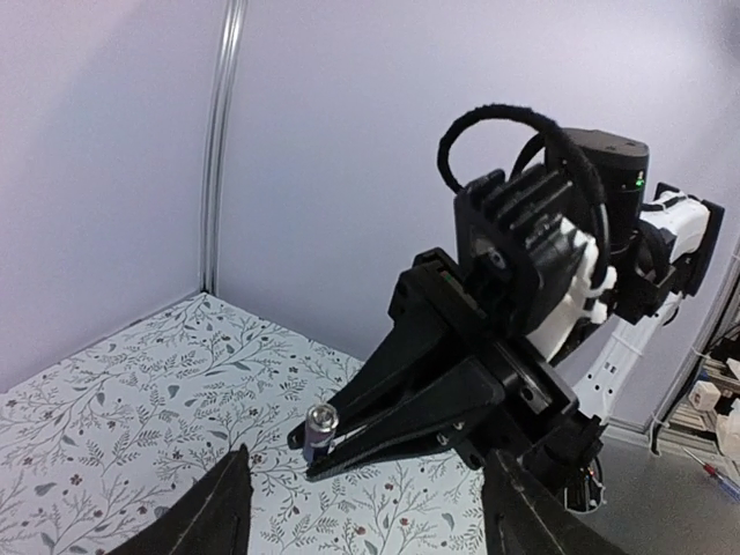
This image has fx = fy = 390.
The point at [328, 138] is how far from the camera, in centimetres? Tell me briefly.
69.3 cm or so.
Is the point at [549, 375] farther from the camera than the point at [194, 28]? (Y/N)
N
Determine the distance from the point at [549, 375] to the point at [702, 149]. (Unit: centimetres) Tell me briefly.
I'd say 60.6 cm.
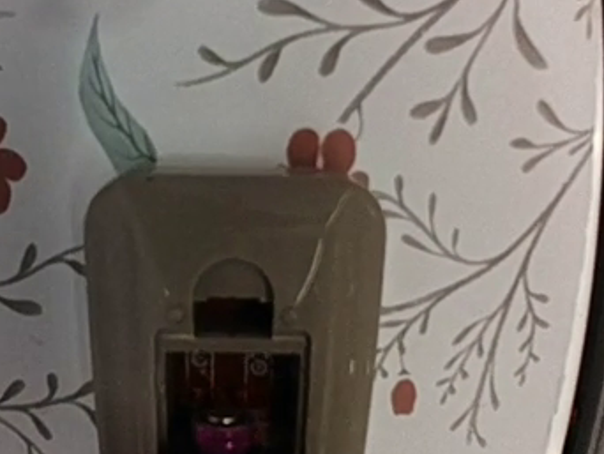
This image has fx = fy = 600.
The point at [133, 274] is how far from the camera, in centimetres? Tell me briefly.
8.8 cm or so.
Is the point at [497, 368] farther from the camera than the point at [290, 318]? (Y/N)
Y
Determine the distance from the point at [497, 368] to the point at [43, 221]. (Unit: centimetres) Tell me briefly.
I'd say 9.6 cm.
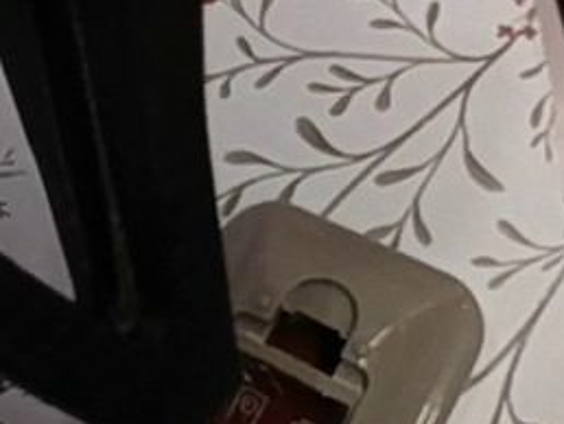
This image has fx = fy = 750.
The point at [322, 99] is how far from the camera, in centimetres? Tell me briefly.
15.6 cm or so.
Is the point at [145, 180] farther from the camera than the point at [534, 62]? (Y/N)
N
Determine the distance from the point at [510, 335] to the point at [377, 49]. (Unit: centimetres) Tell me briefly.
I'd say 6.8 cm.
